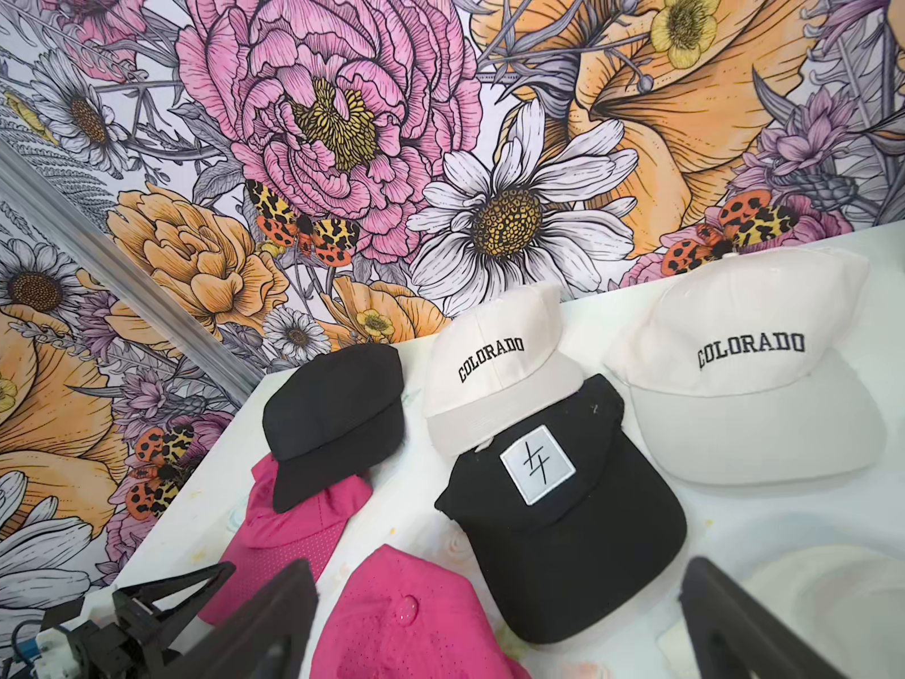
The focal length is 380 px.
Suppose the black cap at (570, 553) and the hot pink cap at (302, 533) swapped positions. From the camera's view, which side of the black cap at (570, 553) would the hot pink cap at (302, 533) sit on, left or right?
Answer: Right.
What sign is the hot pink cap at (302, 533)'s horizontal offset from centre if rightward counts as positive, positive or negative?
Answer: Negative.
